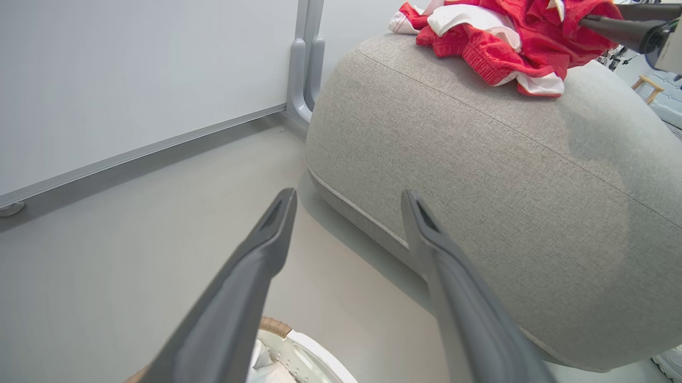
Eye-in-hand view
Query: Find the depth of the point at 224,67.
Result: Somewhere near 49.2 cm.
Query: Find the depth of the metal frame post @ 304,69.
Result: Somewhere near 66.1 cm.
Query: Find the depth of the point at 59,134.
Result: Somewhere near 34.9 cm.
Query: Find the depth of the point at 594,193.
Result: Somewhere near 25.0 cm.
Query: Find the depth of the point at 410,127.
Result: Somewhere near 31.6 cm.
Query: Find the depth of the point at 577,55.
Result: Somewhere near 29.8 cm.
